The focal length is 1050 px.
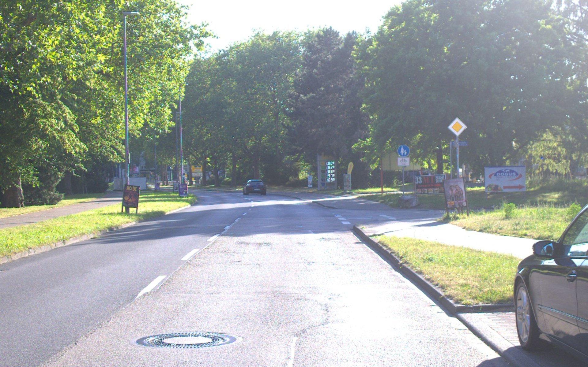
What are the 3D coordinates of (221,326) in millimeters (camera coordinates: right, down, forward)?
(-734, 1519, 10924)

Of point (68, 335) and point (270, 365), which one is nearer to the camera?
point (270, 365)

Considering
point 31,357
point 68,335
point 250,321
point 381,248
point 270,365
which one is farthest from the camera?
point 381,248

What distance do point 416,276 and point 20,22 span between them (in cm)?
1856

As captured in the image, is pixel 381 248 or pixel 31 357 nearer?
pixel 31 357

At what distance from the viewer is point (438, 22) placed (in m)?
54.2

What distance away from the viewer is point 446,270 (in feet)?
52.3

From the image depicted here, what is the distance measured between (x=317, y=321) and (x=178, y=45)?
46920 mm

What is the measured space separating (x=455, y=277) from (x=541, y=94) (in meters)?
38.9

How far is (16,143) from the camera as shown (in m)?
48.8

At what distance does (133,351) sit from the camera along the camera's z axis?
30.7 feet

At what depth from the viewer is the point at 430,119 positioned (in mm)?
55403

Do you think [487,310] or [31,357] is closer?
[31,357]

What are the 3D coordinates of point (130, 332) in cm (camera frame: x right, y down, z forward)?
(-160, 151, 1043)

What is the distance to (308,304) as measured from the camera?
41.9ft

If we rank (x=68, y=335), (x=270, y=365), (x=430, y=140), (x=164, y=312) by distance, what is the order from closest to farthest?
(x=270, y=365), (x=68, y=335), (x=164, y=312), (x=430, y=140)

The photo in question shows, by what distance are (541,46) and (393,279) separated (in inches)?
1558

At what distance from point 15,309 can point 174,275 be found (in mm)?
4074

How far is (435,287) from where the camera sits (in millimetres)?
14156

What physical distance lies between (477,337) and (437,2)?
48.0 m

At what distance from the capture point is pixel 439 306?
41.6 ft

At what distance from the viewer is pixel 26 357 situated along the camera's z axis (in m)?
9.11

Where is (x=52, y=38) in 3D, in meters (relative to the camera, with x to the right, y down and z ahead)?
(-8.03, -4.70, 35.19)
